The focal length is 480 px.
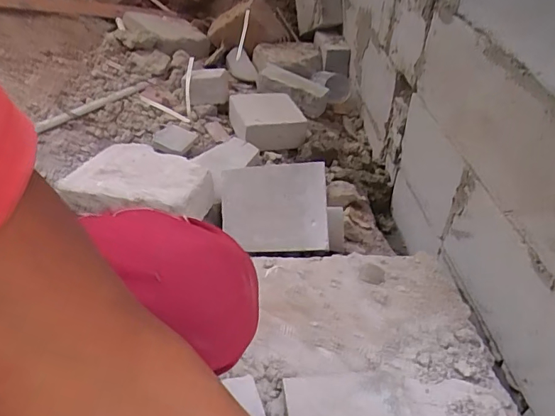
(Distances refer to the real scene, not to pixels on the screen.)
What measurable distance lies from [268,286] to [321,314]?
0.093 m

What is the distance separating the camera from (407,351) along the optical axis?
0.691 meters

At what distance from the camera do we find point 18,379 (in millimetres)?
181

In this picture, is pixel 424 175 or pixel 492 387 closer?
pixel 492 387

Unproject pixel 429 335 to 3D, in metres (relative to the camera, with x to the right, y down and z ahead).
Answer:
(0.227, 0.191, 0.713)

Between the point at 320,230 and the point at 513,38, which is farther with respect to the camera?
the point at 320,230

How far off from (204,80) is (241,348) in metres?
0.895

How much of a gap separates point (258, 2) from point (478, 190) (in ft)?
2.176

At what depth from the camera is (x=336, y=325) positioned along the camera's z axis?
0.715 meters

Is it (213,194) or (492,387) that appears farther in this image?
(213,194)

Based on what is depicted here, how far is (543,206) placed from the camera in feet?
2.082

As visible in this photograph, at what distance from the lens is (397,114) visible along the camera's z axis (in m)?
1.051

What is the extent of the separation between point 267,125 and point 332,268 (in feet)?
1.413

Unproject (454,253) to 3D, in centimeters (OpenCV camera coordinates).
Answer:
(33.4, 8.6, 89.7)

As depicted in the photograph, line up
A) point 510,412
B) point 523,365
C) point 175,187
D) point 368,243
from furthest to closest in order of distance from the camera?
point 368,243 → point 175,187 → point 523,365 → point 510,412

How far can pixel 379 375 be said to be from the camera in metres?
0.604

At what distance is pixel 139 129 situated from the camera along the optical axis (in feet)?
3.676

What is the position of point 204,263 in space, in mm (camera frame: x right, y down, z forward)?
(-56, 42, 364)

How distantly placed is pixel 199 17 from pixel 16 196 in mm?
1260

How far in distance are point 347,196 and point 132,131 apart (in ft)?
1.698

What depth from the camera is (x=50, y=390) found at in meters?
0.190

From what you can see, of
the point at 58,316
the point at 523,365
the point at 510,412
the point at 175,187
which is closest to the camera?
the point at 58,316

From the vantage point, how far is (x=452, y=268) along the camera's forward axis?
90.8 centimetres
